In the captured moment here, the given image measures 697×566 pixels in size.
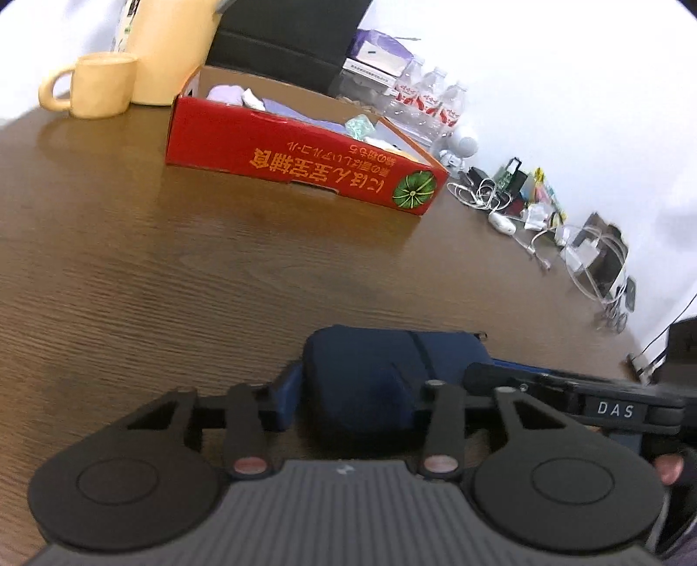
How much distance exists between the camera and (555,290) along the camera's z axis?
1.593ft

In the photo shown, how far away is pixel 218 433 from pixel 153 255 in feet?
0.398

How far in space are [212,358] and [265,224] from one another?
13.1 centimetres

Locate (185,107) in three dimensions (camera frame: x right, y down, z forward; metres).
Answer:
(-0.138, -0.157, 0.220)

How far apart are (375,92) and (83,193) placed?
0.516 meters

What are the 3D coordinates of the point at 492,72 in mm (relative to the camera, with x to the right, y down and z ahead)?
(350, -529, 599)

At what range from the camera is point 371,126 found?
0.465 m

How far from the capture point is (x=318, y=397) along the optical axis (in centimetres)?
13.6

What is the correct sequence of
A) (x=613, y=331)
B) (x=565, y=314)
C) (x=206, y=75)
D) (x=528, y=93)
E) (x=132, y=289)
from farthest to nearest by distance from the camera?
(x=528, y=93)
(x=613, y=331)
(x=565, y=314)
(x=206, y=75)
(x=132, y=289)

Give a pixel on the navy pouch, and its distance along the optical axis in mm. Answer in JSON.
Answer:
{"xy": [383, 370], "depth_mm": 155}

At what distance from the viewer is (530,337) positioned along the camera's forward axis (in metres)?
0.316

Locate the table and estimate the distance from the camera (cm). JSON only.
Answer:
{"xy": [174, 270], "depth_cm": 17.9}

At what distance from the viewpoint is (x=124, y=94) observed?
28.3 centimetres

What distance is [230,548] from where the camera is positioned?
3.7cm

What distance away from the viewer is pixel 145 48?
27.8cm

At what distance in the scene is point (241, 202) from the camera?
0.853 ft

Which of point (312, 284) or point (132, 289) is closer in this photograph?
point (132, 289)

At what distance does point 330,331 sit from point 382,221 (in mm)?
210

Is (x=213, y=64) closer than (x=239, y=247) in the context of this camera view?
No
